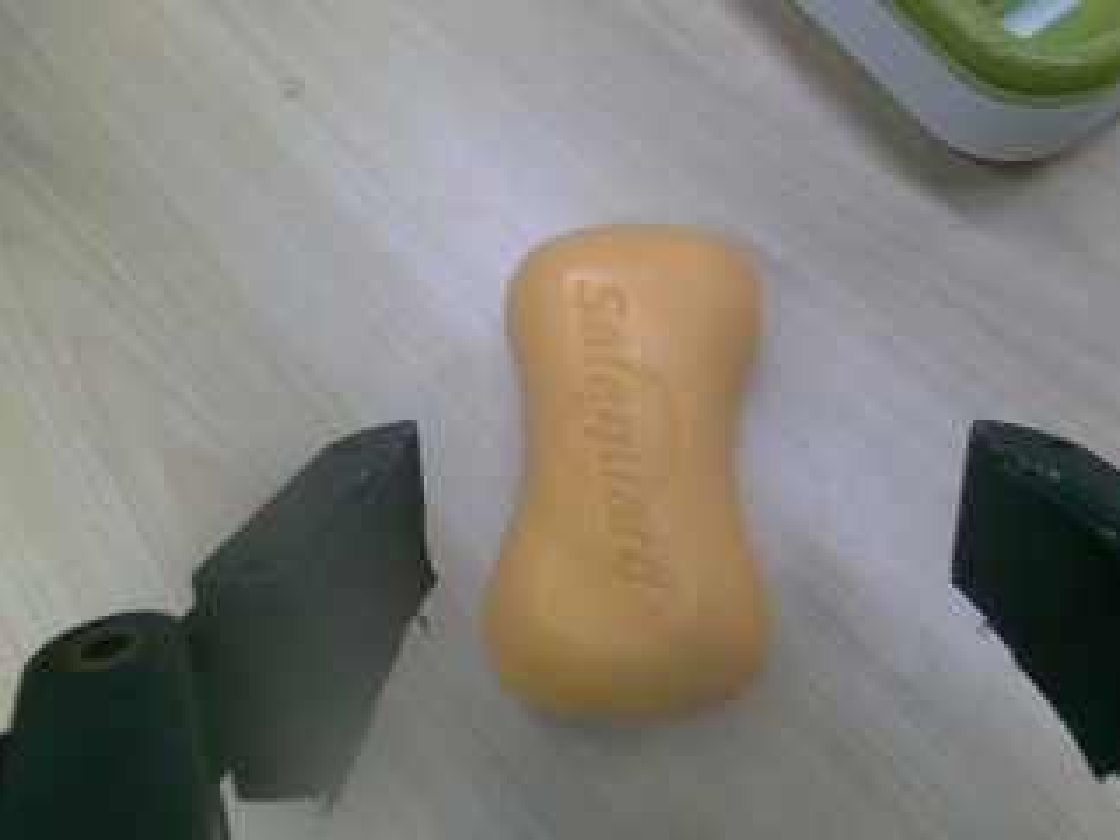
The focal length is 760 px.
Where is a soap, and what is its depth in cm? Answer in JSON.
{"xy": [631, 463], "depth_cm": 13.2}
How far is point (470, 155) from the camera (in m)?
0.188
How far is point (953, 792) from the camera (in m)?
0.141
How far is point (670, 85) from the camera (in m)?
0.187
